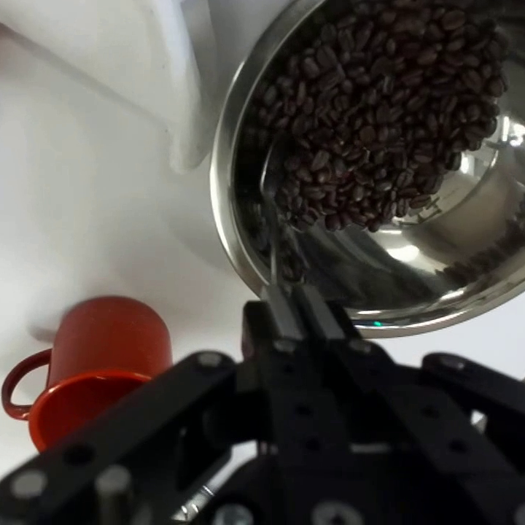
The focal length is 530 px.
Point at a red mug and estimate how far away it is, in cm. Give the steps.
Location: (110, 339)
Edges: (8, 413), (156, 312)
Size in the image = √((156 - 8)² + (413 - 312)²) = 179 px
True size ≈ 11.1 cm
Depth = focal length × true size / size in the image = 530 × 11.1 / 179 = 32.9 cm
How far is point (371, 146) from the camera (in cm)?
29.6
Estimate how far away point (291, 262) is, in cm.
28.6
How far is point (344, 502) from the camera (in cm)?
7.4
